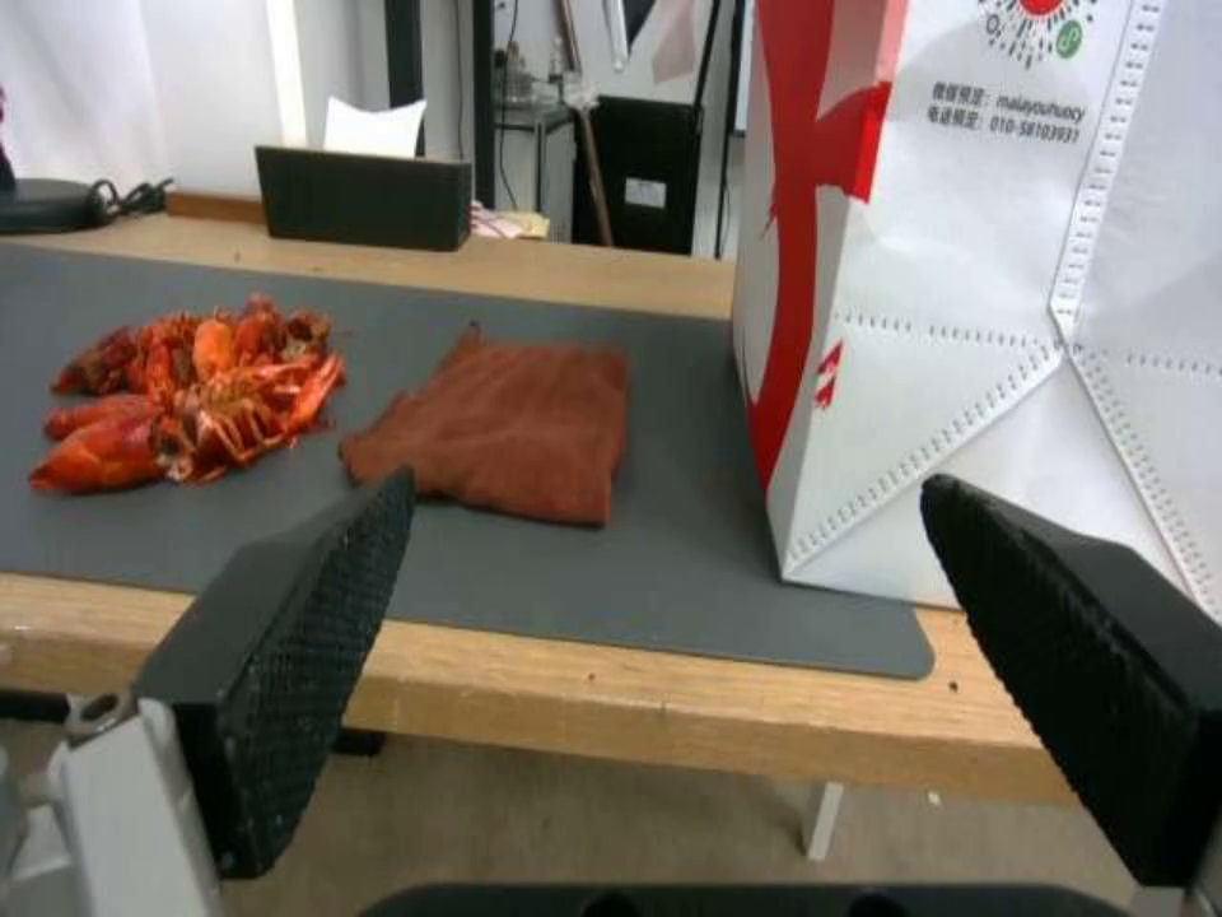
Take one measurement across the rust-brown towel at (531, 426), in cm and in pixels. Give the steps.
Physical size ≈ 14.4 cm
Opposite edges: (391, 402), (625, 442)
Size in pixels = √((625 − 391)² + (442 − 402)²) = 237 px
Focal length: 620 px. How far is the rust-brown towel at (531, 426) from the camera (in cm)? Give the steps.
Depth = focal length × physical size ÷ size in pixels = 620 × 14.4 ÷ 237 = 37.7 cm
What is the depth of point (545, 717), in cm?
22.7
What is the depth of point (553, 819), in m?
1.153
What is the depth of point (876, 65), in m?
0.220
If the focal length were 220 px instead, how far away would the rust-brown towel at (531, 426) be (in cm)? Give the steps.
Depth = focal length × physical size ÷ size in pixels = 220 × 14.4 ÷ 237 = 13.4 cm
